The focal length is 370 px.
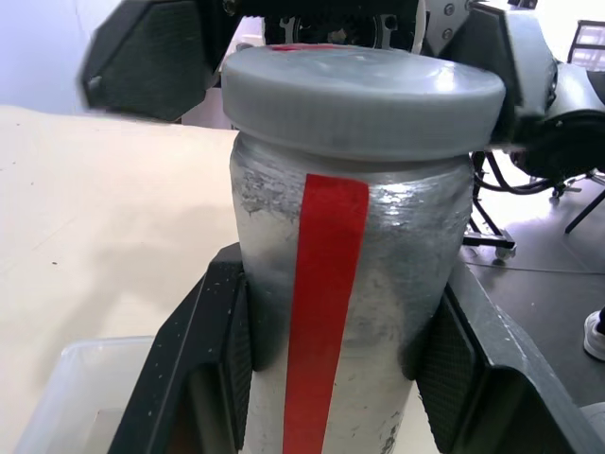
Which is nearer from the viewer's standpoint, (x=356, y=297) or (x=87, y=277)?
(x=356, y=297)

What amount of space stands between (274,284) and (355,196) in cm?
2.2

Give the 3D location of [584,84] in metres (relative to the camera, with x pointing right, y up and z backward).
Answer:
(0.188, 0.096, -0.245)

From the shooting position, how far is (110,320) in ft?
0.87

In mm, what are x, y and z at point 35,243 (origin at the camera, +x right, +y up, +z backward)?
(-247, -14, -342)

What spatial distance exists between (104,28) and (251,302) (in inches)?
2.28

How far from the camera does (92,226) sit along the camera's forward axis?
1.219 feet

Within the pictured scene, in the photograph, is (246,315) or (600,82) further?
(600,82)

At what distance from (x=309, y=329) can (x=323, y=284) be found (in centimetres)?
1.0

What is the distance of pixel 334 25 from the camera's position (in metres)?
0.12

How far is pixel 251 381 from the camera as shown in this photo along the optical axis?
0.267 ft

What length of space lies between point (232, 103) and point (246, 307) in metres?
0.04

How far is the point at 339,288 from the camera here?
61 mm

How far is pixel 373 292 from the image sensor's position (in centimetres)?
6.1

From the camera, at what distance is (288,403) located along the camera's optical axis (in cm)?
7.7

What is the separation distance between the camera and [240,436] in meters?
0.07

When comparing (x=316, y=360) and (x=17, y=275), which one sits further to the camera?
(x=17, y=275)
